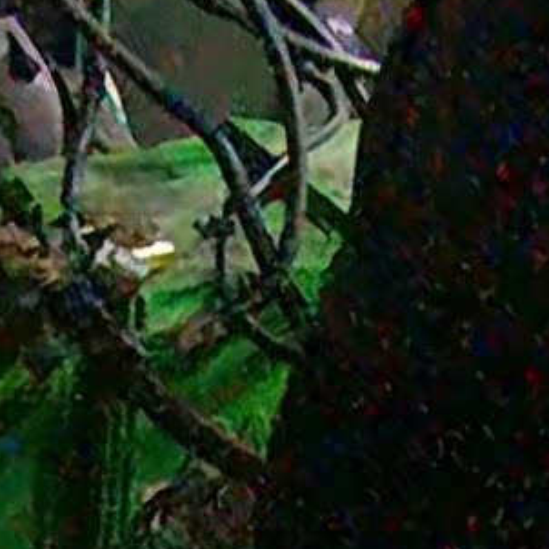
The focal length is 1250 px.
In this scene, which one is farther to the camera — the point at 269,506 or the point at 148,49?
the point at 148,49

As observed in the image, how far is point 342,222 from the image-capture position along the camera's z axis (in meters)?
0.632

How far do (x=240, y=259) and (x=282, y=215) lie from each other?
0.101 ft

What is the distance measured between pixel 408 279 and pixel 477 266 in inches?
1.36

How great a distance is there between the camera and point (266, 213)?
627 mm

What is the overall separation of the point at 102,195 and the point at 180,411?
0.140 meters

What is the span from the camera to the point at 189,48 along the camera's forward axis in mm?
714

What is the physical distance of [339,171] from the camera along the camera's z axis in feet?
2.384

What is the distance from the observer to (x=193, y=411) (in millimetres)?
614

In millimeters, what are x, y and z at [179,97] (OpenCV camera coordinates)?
(-55, -102, 724)

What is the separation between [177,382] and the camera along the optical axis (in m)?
0.609

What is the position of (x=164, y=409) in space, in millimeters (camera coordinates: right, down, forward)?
(-54, 66, 606)

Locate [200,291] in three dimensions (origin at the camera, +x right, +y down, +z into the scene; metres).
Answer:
(-0.036, 0.009, 0.616)

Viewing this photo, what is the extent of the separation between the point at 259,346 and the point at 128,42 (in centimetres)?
18.2

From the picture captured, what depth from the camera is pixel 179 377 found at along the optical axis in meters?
0.608

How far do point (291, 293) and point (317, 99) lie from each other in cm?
12.9

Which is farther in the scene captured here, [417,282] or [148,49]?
[148,49]

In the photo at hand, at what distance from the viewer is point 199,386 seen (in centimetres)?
61.3

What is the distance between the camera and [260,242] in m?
0.626

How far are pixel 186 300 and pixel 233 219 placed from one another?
0.048m
